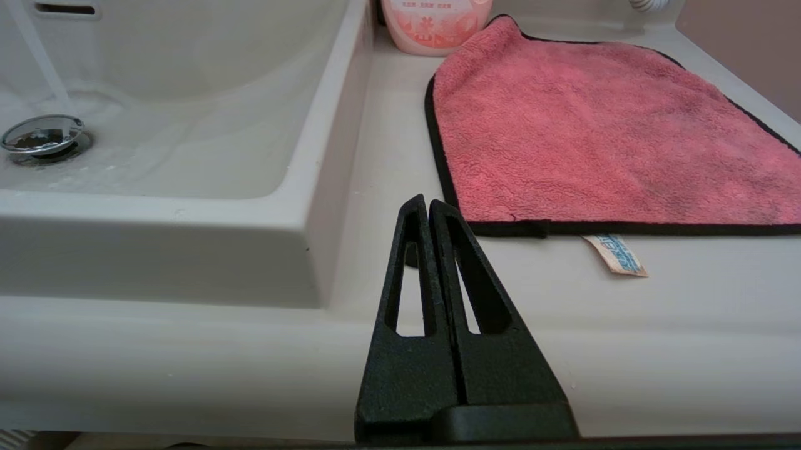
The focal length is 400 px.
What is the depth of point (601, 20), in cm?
46.7
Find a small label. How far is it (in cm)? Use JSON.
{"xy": [618, 257], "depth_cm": 22.1}
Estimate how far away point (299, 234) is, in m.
0.163
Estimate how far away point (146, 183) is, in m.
0.324
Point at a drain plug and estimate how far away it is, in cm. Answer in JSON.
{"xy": [45, 139], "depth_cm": 36.8}
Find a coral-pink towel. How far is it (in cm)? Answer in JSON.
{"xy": [591, 142], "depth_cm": 30.1}
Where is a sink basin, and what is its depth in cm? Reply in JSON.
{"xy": [188, 214], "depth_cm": 16.0}
